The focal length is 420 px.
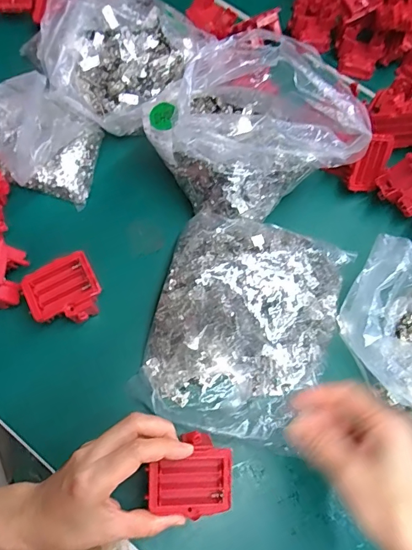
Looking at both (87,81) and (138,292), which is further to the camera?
(87,81)

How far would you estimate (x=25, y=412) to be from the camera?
1.281ft

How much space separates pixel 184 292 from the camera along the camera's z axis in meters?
0.408

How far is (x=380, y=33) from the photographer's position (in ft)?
1.901

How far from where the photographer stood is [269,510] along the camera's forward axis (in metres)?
0.370

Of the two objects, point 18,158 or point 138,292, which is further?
point 138,292

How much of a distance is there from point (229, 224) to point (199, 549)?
0.974ft

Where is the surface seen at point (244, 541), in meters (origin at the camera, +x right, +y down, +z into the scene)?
(0.033, 0.230, 0.363)

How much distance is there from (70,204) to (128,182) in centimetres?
7.1

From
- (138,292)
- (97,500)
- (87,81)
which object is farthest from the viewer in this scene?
(87,81)

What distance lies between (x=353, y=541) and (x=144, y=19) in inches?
23.19

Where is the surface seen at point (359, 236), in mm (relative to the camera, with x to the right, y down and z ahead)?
(186, -46, 507)

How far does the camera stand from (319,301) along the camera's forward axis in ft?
1.360

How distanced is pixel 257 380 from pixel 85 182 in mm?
286

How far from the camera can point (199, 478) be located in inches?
13.31

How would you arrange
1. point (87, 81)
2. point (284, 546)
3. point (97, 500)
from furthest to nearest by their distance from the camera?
point (87, 81)
point (284, 546)
point (97, 500)

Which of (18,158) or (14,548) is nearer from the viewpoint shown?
(14,548)

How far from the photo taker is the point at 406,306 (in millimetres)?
429

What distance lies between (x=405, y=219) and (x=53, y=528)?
475 millimetres

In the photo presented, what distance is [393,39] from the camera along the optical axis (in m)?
0.580

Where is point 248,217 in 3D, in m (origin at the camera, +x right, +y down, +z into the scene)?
(0.045, -0.061, 0.446)

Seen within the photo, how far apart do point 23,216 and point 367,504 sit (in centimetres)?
41.9

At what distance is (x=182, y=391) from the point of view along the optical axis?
401 millimetres
